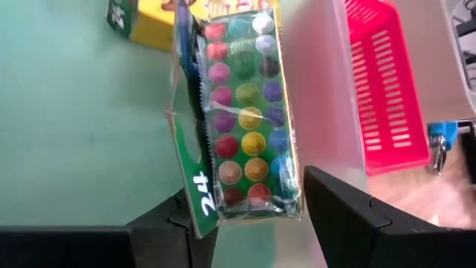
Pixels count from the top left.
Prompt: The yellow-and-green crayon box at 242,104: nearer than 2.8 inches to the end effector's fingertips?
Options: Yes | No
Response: Yes

